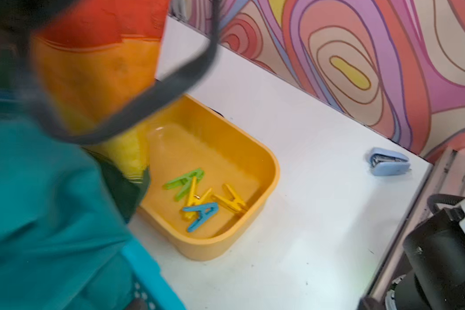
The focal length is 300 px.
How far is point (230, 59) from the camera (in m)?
0.68
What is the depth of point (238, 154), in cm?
43.8
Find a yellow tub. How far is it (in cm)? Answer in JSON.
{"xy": [194, 140], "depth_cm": 48.4}
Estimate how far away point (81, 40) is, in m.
0.21
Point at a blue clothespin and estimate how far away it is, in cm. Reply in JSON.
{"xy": [389, 162], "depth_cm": 46.0}
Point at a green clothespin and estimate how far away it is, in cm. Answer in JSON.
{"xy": [183, 181], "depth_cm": 42.7}
